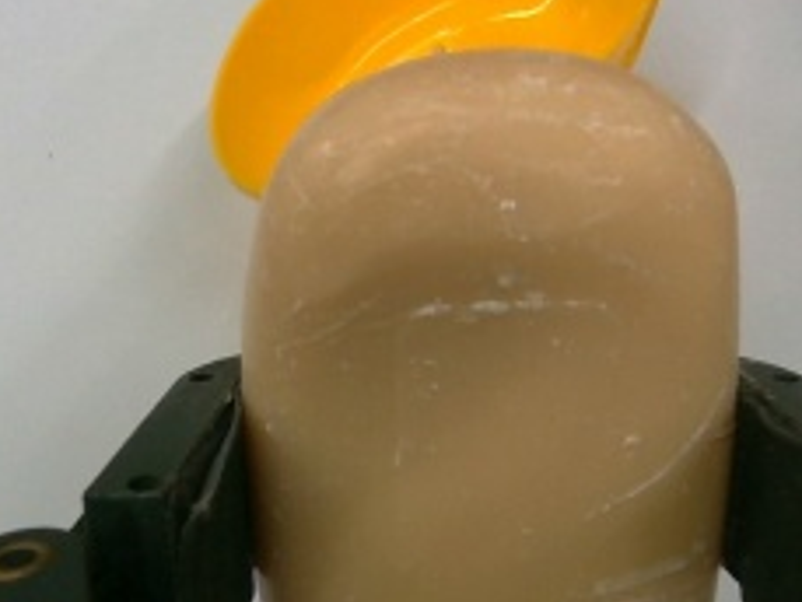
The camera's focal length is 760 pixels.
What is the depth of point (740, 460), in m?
0.089
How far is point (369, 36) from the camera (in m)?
0.210
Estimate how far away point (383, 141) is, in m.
0.075
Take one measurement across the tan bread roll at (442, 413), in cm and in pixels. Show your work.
Actual size ≈ 5.4 cm
Endpoints: (250, 413), (730, 413)
Apparent size = 730 - 250 = 480 px
